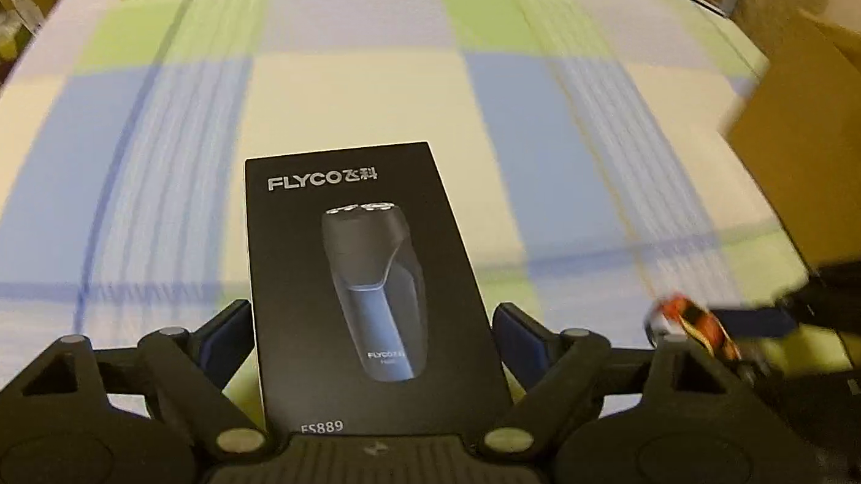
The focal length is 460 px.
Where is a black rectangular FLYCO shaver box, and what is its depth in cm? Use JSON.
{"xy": [371, 325], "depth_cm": 12.9}
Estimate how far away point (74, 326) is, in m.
0.176
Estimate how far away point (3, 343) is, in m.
0.163
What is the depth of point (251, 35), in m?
0.310
